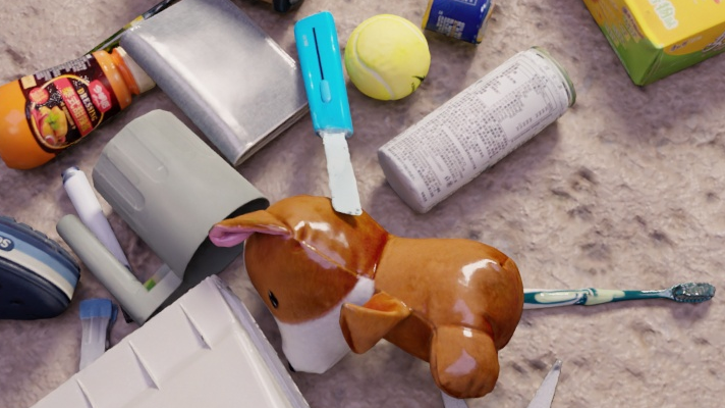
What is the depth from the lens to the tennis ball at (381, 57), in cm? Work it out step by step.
Opposite edges: (343, 57), (430, 57)
True span parallel to the image plane ~ 6.6 cm
Span in pixels = 430 - 343 = 87 px
Focal length ~ 930 px
Distance from the camera = focal length * true span / span in pixels = 930 * 6.6 / 87 = 70.6 cm
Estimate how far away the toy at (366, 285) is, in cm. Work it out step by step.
Opposite edges: (209, 233), (519, 323)
True span parallel to the image plane ~ 21.1 cm
Span in pixels = sqrt((519 - 209)**2 + (323 - 233)**2) = 323 px
Distance from the camera = focal length * true span / span in pixels = 930 * 21.1 / 323 = 60.8 cm
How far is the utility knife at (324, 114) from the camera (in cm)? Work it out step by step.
Opposite edges: (311, 14), (353, 216)
True span parallel to the image plane ~ 14.8 cm
Span in pixels = sqrt((353 - 311)**2 + (216 - 14)**2) = 206 px
Distance from the camera = focal length * true span / span in pixels = 930 * 14.8 / 206 = 66.8 cm
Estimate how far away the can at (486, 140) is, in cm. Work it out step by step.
Opposite edges: (391, 188), (562, 69)
True span parallel to the image plane ~ 15.3 cm
Span in pixels = sqrt((562 - 391)**2 + (188 - 69)**2) = 208 px
Distance from the camera = focal length * true span / span in pixels = 930 * 15.3 / 208 = 68.4 cm
